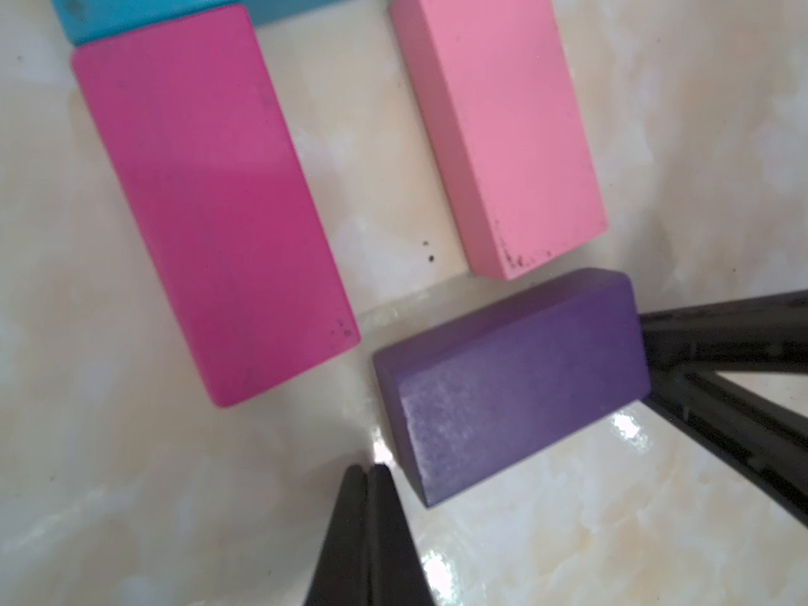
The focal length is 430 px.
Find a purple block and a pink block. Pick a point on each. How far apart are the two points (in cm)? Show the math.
Purple block: pixel (500, 381), depth ≈ 8.7 cm
Pink block: pixel (475, 25), depth ≈ 8.3 cm
Offset in the image plane ≈ 6.6 cm
Depth offset = 8.7 − 8.3 = 0.4 cm
Straight-line distance = √(offset in the image plane² + depth offset²) = √(6.6² + 0.4²) = 6.6 cm
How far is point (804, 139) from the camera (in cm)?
13.3
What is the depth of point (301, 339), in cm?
7.8
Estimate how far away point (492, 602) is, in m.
0.11
